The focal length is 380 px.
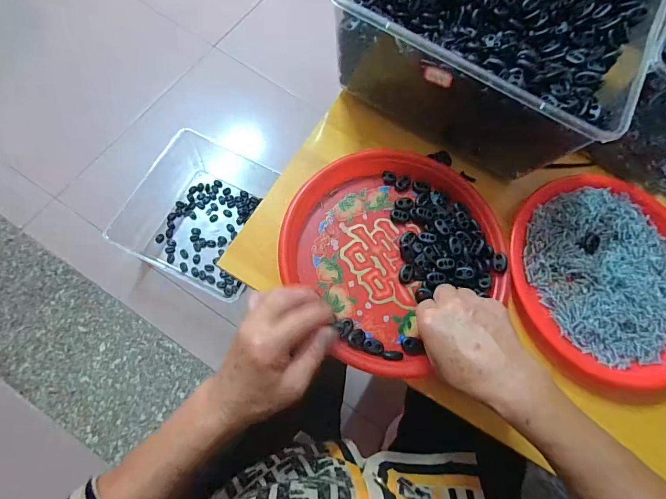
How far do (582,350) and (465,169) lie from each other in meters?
0.233

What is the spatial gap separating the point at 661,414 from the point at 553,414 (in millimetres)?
303

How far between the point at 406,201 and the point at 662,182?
1.088 ft

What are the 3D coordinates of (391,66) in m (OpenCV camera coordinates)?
(0.069, -0.218, 0.439)

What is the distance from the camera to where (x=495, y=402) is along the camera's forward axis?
291mm

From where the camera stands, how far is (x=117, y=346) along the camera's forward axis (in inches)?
32.86

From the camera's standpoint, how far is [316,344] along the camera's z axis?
328 millimetres

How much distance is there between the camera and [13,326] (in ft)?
2.728

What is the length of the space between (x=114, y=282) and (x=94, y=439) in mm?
322

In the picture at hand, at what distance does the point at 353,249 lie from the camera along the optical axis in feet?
1.374

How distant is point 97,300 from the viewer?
0.862m

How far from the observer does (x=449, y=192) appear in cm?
43.9

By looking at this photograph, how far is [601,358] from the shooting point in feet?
1.345

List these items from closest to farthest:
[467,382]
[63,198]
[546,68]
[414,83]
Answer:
1. [467,382]
2. [546,68]
3. [414,83]
4. [63,198]

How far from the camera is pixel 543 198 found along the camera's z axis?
0.446 meters

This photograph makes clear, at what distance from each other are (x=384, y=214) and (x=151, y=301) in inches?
26.00

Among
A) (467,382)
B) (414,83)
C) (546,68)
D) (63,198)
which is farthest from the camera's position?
(63,198)

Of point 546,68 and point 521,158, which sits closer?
point 546,68

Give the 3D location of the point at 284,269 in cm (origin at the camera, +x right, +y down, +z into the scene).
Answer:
(-4.9, 1.9, 38.3)

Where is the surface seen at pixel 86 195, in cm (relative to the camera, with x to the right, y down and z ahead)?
(-59.8, -13.3, 89.1)

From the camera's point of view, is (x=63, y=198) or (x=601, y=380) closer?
(x=601, y=380)

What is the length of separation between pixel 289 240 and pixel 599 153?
1.384 feet

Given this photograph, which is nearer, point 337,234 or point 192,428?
point 192,428
